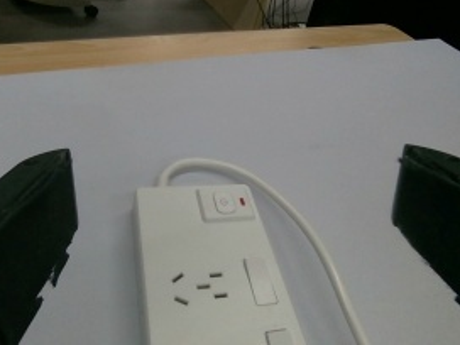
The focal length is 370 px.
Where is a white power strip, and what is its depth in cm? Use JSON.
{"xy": [215, 295], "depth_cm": 20.9}
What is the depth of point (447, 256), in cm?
7.7
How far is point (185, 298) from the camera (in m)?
0.20
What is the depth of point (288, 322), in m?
0.20
